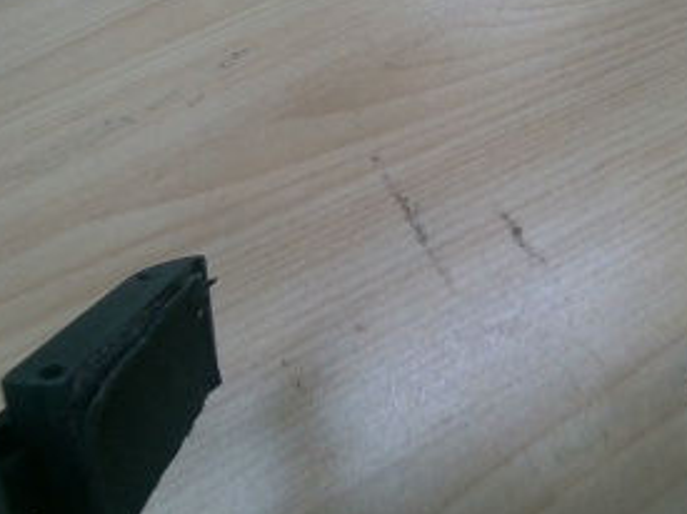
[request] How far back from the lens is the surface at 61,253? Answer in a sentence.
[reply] From the look of it, the surface at 61,253 is 0.150 m from the camera.
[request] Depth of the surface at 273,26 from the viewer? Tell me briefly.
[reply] The depth of the surface at 273,26 is 0.168 m.
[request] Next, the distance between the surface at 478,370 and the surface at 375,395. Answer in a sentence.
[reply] The straight-line distance between the surface at 478,370 and the surface at 375,395 is 0.024 m.
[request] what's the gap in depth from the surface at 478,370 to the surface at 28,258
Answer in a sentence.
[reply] Seen from the camera, the surface at 28,258 lies further off than the surface at 478,370 by about 0.031 m.
